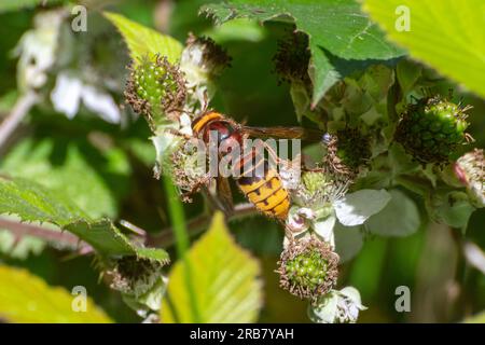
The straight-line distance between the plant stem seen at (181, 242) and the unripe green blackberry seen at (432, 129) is 8.5 cm.
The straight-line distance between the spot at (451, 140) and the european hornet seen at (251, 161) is 4.7 cm.
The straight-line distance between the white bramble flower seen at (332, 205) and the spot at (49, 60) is 13.4 cm.
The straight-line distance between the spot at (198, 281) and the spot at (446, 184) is 10.2 cm.
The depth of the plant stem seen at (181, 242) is 22.0 cm.
